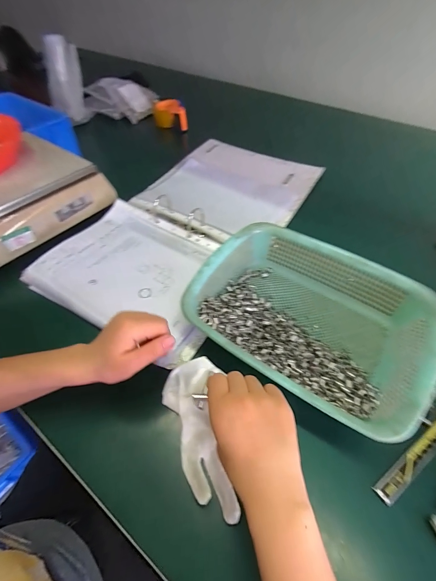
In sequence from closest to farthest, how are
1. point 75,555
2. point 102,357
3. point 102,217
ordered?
point 102,357
point 75,555
point 102,217

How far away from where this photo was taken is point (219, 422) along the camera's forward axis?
0.244 m

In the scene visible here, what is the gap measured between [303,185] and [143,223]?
0.386m

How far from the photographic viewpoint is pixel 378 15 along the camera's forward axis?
105.5cm

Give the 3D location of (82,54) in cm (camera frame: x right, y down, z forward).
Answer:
(-53.5, -93.1, 108.6)

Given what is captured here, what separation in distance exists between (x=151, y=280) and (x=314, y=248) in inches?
10.47

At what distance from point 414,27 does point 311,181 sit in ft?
3.261

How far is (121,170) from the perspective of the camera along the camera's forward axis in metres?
0.872

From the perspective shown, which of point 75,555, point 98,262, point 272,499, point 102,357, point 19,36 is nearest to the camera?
point 272,499

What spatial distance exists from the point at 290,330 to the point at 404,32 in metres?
1.422

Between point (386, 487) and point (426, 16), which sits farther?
point (426, 16)

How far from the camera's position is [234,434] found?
236 mm

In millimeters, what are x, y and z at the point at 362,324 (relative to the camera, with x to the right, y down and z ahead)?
(217, 50, 414)

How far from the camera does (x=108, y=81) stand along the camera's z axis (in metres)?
0.819

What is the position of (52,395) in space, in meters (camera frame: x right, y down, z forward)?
(-0.210, 0.133, 0.349)

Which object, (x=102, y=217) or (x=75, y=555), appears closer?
(x=75, y=555)

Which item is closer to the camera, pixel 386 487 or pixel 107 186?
pixel 386 487

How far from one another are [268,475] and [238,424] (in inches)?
1.69

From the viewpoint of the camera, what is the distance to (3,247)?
444mm

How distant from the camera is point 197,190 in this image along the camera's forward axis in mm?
654

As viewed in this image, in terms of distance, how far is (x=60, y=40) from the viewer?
661 mm

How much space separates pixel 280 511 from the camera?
0.665 ft

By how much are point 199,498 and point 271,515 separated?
0.345 ft
